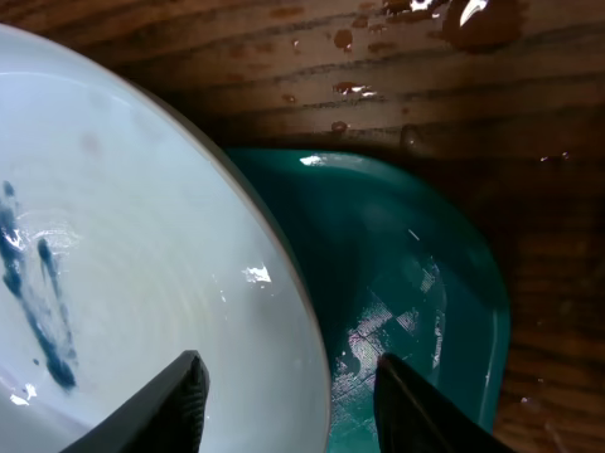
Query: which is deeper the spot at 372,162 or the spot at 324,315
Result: Probably the spot at 324,315.
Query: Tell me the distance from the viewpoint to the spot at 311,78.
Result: Approximately 11.3cm.
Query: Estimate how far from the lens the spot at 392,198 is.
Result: 11.5cm or so.
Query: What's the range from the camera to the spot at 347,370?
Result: About 13.9cm.
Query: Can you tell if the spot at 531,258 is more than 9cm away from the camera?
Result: Yes.
